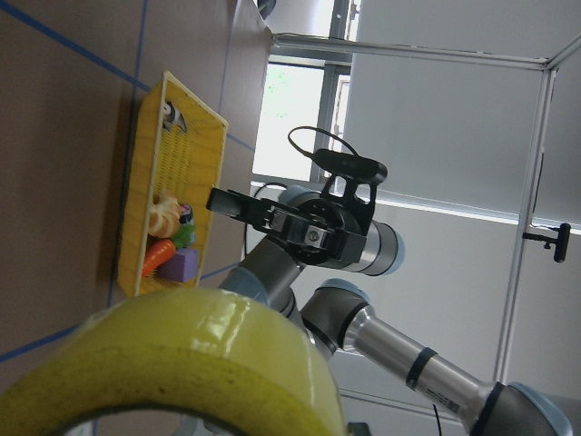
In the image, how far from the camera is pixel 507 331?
1.318 metres

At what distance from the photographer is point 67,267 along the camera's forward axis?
0.615 m

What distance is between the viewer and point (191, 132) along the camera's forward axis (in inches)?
36.29

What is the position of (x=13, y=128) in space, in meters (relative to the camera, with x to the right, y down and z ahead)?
(-0.319, -0.105, 0.483)

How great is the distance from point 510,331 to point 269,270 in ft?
3.674

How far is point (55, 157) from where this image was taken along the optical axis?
21.84 inches

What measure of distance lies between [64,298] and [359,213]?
45.1 centimetres

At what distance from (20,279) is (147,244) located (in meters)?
0.286

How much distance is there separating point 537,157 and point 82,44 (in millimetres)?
1281

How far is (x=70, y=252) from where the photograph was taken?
0.616m

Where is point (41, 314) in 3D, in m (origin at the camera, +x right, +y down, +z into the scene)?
(-0.342, 0.130, 0.576)

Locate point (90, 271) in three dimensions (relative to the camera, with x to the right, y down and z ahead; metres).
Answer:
(-0.317, 0.081, 0.667)

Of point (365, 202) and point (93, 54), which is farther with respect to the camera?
point (93, 54)

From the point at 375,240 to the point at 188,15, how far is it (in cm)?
62.4

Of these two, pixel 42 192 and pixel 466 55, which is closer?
pixel 42 192

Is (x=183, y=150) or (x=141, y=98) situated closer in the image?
(x=141, y=98)

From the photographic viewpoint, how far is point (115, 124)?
67.0cm

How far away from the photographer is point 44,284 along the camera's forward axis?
57.5 cm

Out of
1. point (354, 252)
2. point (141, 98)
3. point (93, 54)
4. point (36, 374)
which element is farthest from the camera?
point (141, 98)

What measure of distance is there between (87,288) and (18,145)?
0.261 meters

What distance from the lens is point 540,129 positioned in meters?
1.303

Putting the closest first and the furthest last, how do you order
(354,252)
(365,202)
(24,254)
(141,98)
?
(354,252)
(365,202)
(24,254)
(141,98)

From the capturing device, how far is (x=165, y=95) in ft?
2.466
